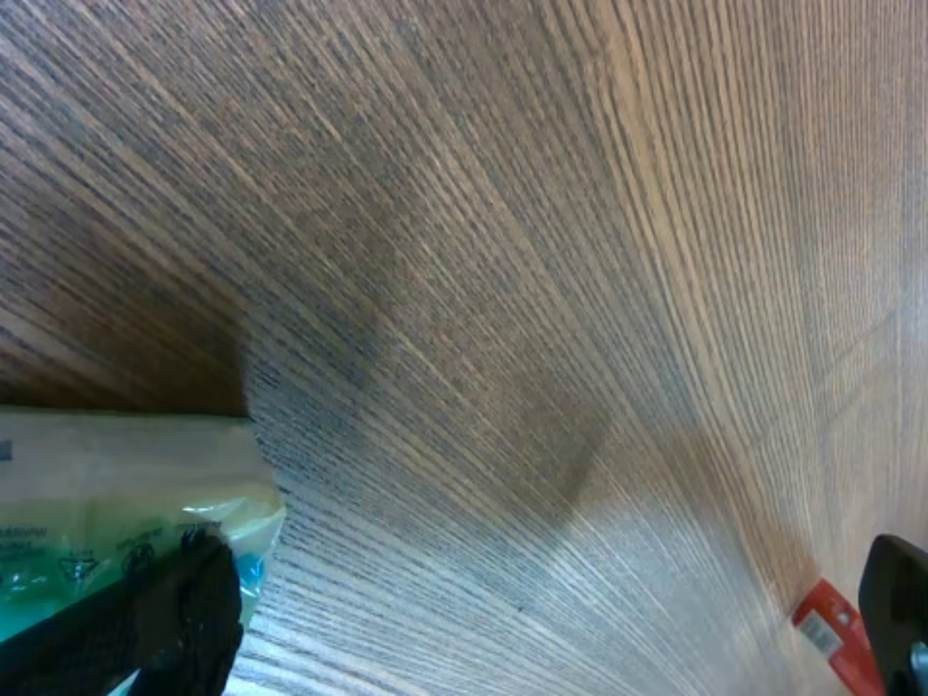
left/right shift for the teal packet: Left by 6.1 cm.
